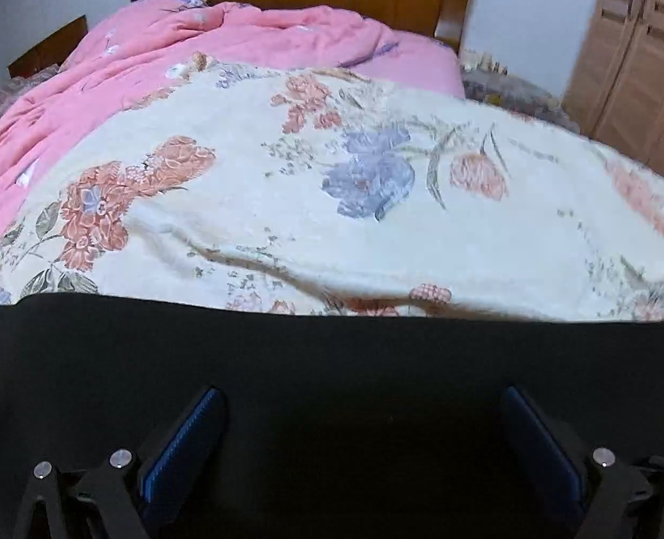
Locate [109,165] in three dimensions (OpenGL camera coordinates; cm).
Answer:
(-18.6, 9.0, -21.9)

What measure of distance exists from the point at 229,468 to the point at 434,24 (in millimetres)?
1625

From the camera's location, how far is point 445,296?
0.521 ft

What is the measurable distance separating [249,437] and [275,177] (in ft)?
0.529

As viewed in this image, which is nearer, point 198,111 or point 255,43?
point 198,111

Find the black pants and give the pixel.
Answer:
(343, 361)

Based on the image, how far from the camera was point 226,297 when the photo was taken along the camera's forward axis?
0.153 meters

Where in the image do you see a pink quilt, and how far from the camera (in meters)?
[177, 52], 0.652 meters

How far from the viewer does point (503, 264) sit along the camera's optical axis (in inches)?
6.79

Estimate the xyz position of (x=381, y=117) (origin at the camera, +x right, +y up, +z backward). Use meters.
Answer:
(0.041, 0.136, -0.269)

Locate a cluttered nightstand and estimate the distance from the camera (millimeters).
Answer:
(503, 78), 1211 millimeters

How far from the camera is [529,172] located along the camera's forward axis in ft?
0.745

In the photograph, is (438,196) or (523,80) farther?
(523,80)

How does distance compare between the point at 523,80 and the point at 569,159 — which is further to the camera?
the point at 523,80

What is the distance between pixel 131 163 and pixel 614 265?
37.1 centimetres

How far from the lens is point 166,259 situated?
6.53 inches

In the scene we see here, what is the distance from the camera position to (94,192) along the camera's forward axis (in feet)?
0.650

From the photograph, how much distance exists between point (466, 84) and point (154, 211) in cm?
136.0

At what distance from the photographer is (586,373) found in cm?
11.1

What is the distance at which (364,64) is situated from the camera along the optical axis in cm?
75.4

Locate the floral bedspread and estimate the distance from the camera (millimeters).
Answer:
(364,223), 187 millimeters
